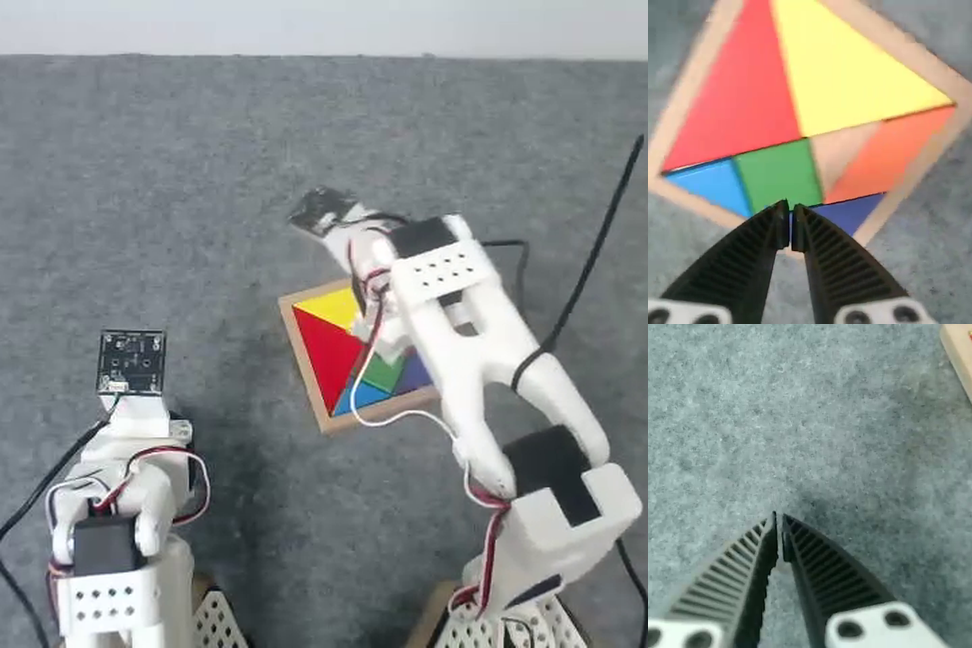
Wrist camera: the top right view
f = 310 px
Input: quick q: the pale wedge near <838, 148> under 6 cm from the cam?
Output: no
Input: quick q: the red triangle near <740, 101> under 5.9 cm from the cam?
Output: no
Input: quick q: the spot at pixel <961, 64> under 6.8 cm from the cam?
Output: no
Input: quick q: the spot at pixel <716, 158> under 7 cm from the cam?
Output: no
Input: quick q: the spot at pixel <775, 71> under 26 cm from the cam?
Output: yes
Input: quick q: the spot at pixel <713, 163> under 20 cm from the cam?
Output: yes
